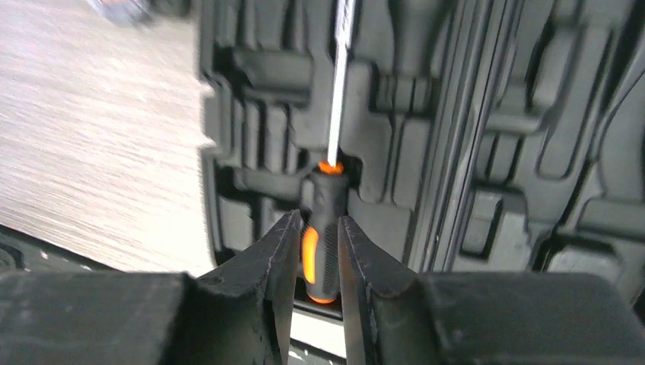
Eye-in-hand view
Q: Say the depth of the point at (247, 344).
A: Around 6.1 centimeters.
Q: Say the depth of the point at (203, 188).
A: Around 22.3 centimeters.
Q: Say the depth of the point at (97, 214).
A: Around 30.6 centimeters.
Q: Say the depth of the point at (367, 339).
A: Around 6.3 centimeters.
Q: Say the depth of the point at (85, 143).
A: Around 28.3 centimeters.
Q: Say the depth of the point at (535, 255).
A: Around 18.7 centimeters.
